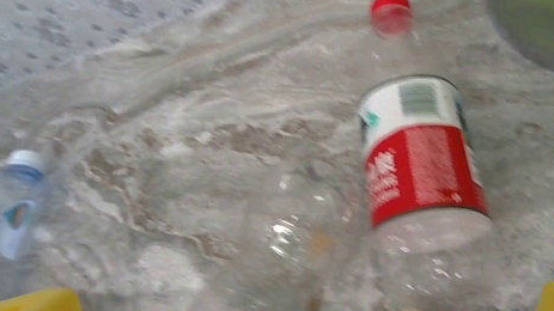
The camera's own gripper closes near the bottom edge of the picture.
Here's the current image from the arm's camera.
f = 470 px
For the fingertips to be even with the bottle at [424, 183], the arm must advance 14.3 cm.
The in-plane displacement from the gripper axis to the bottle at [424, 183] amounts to 6.3 cm to the right and 5.9 cm down.
